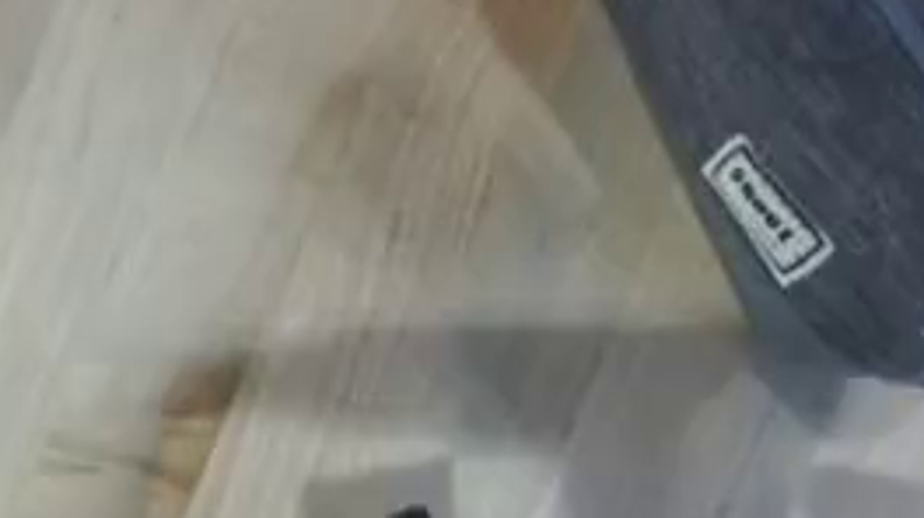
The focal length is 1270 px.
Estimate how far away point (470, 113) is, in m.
0.36
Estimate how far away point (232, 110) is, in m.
0.36
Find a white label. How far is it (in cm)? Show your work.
Position in the image: (796, 246)
Endpoints: (716, 151), (812, 272)
Span in the image = sqrt((812 - 716)^2 + (272 - 151)^2) = 154 px
True span: about 3.8 cm
Distance = focal length * true span / span in the image = 1270 * 3.8 / 154 = 31.3 cm
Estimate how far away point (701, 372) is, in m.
0.35
